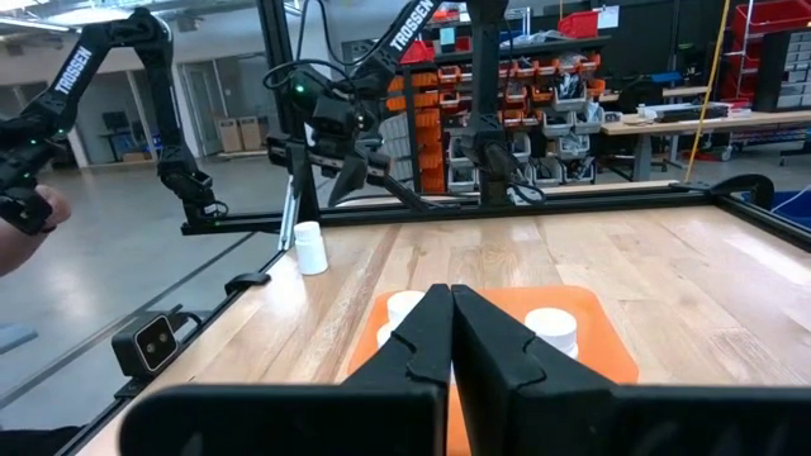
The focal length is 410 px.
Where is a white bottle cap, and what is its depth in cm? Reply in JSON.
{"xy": [550, 322], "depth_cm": 30.3}
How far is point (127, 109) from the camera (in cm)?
457.4
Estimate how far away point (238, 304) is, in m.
0.531
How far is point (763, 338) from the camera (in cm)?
36.4
